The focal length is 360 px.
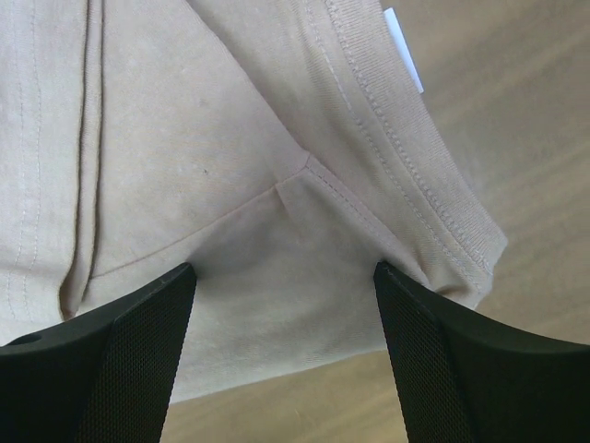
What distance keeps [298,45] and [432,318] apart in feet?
0.323

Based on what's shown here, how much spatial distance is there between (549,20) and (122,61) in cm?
15.0

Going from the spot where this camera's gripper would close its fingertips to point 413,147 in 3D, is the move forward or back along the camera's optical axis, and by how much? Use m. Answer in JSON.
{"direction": "back", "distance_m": 0.019}

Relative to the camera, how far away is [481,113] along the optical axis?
0.429ft

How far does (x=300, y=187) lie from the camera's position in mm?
137

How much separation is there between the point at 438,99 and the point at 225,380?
15.3 centimetres

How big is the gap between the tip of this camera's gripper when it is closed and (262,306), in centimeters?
2.2

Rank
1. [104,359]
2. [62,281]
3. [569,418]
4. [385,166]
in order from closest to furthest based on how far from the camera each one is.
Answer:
[569,418] < [104,359] < [385,166] < [62,281]

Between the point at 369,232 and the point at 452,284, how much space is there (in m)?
0.041

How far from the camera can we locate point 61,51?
0.425 ft

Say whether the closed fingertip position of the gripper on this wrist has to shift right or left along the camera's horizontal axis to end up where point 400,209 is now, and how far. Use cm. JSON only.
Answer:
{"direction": "right", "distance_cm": 4.5}

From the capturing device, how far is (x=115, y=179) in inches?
5.70

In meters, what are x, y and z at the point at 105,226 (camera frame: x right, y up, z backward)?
(-0.081, -0.001, -0.151)

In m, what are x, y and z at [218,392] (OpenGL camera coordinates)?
(-0.039, -0.083, -0.178)

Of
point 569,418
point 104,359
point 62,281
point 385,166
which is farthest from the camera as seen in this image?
point 62,281

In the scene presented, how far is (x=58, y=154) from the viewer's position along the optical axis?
0.142 m

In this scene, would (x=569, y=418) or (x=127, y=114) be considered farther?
(x=127, y=114)

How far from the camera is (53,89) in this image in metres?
0.134

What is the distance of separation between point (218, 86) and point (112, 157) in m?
0.052

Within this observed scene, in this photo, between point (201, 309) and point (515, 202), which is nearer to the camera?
point (515, 202)

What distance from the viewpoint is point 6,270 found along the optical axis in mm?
155

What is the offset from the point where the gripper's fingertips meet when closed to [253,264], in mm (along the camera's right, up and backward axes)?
(-12, 2, -3)

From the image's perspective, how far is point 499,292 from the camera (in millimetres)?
153

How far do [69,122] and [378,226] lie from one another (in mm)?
126

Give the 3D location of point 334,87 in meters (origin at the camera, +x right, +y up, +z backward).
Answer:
(0.013, 0.047, -0.126)

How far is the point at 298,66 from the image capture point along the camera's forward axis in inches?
5.01

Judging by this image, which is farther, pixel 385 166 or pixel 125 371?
pixel 385 166
